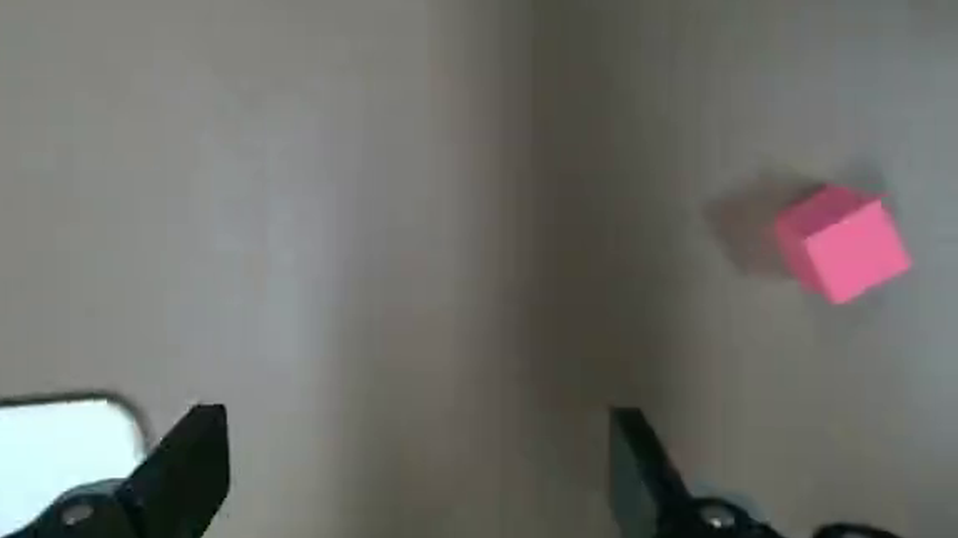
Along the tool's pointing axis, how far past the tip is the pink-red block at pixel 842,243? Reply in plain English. Along where the gripper points, the separation between its tips and the pink-red block at pixel 842,243 is 31.3 centimeters.
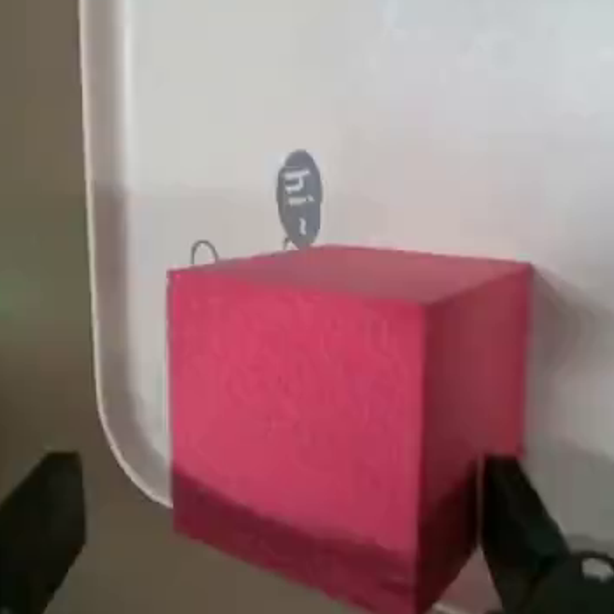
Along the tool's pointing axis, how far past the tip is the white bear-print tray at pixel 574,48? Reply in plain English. Along where the gripper points, the separation between its tips and the white bear-print tray at pixel 574,48 is 1.1 centimeters.
